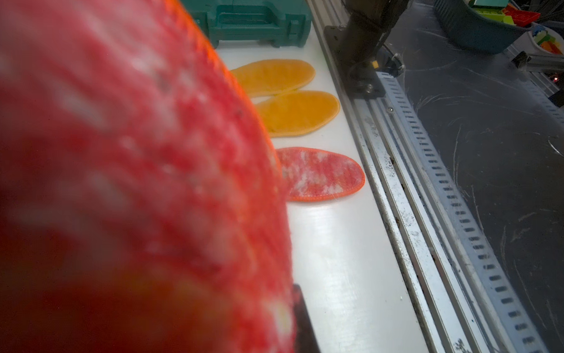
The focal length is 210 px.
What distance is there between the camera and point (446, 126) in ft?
1.190

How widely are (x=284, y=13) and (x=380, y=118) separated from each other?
230mm

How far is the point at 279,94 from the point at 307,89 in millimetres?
55

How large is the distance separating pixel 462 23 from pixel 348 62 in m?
0.348

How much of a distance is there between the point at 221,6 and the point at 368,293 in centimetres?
43.1

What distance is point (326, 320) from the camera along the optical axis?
0.660 feet

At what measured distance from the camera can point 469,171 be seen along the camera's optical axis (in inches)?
12.64

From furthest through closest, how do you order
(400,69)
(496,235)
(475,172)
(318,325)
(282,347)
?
(400,69) → (475,172) → (496,235) → (318,325) → (282,347)

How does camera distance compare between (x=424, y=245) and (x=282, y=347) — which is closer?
(x=282, y=347)

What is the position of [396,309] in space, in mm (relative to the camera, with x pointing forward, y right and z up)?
(217, 119, -129)

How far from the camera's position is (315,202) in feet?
0.844

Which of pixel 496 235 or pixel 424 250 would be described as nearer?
pixel 424 250

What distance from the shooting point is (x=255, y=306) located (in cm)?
6.5

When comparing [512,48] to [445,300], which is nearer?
[445,300]

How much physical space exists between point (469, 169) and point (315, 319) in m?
0.316

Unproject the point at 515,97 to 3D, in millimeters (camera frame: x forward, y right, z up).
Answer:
(446, 497, 158)

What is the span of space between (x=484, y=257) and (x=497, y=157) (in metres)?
0.188

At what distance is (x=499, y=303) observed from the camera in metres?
0.233

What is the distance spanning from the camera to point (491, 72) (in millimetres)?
480

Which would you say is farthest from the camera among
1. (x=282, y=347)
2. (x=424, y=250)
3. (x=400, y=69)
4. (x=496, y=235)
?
(x=400, y=69)

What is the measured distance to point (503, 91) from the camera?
44.9 centimetres

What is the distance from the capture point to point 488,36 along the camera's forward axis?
47.8 centimetres

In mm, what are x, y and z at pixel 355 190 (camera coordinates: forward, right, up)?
(266, 92, -17)
